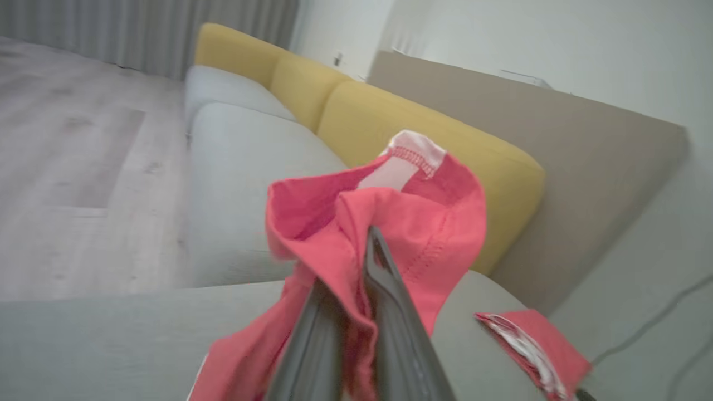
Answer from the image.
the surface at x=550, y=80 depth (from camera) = 107.3 centimeters
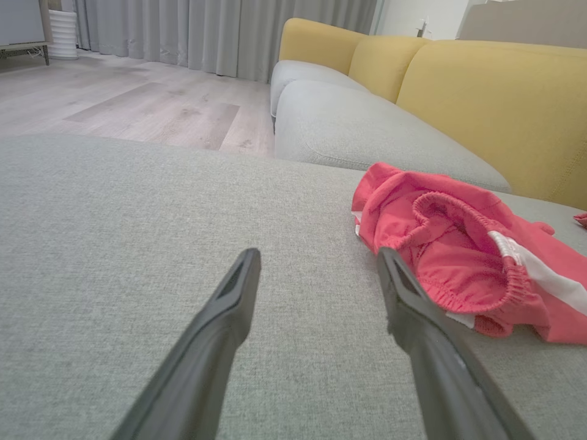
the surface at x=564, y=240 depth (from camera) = 34.7 centimeters
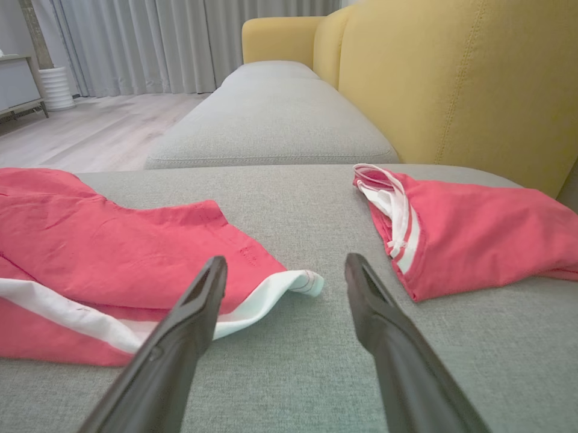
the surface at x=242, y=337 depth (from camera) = 17.9 centimeters
